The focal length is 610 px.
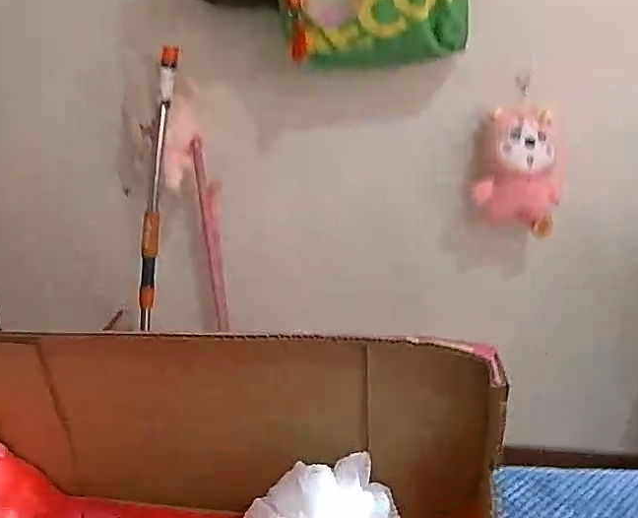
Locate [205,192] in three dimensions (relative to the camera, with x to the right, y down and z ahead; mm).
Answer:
(-245, -150, 1301)

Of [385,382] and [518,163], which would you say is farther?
[518,163]

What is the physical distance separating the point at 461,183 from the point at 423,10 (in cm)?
38.2

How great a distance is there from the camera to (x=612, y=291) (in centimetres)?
122.1

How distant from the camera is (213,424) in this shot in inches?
13.90

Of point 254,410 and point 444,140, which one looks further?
point 444,140

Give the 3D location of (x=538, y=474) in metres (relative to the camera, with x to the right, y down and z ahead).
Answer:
(0.163, 0.153, 0.403)

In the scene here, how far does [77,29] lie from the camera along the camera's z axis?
125.7cm

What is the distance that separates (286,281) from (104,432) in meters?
1.011

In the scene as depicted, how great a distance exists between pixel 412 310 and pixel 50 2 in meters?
1.122

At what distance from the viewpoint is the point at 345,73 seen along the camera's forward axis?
1188 mm

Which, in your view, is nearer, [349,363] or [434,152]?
[349,363]

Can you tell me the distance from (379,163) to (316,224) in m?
0.192

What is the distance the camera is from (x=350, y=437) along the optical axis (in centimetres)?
34.1

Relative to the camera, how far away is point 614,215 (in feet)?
3.829

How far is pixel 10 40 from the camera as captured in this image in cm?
129.9

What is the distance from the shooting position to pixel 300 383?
33.3 centimetres
